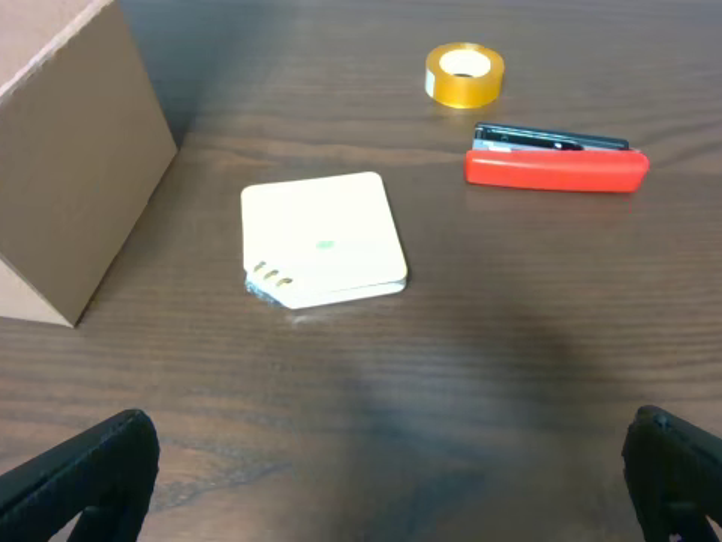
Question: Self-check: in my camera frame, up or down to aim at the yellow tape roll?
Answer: up

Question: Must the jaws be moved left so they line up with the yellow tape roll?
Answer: no

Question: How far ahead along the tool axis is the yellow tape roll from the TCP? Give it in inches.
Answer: 12.1 inches

